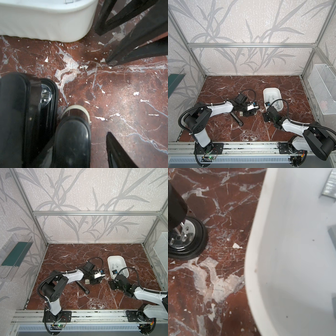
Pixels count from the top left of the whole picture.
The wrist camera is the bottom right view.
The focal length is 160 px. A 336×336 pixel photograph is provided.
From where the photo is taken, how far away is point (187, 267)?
14.1cm

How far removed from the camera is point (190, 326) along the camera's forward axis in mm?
124

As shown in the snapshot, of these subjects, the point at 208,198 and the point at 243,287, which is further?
the point at 208,198

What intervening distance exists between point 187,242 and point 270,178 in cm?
8.6

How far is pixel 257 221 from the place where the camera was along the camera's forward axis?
0.269 feet

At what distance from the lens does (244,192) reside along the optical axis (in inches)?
6.71

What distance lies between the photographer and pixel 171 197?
97mm

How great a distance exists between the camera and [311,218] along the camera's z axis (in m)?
0.16

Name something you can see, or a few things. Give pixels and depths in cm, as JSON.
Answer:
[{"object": "white tray", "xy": [258, 238], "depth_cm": 7.9}]

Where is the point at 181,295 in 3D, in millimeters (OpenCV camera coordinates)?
(-62, 35, 132)

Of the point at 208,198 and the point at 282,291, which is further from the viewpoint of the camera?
the point at 208,198

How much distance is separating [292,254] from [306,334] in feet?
0.18

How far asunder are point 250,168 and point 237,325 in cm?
14.7

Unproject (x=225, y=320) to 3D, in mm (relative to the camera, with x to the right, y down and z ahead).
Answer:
(-22, 51, 128)

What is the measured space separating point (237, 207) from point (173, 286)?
3.67 inches

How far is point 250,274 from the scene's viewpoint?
7.3 centimetres

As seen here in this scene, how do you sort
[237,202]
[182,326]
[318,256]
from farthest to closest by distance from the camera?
1. [237,202]
2. [318,256]
3. [182,326]

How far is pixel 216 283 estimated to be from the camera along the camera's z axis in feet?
0.45
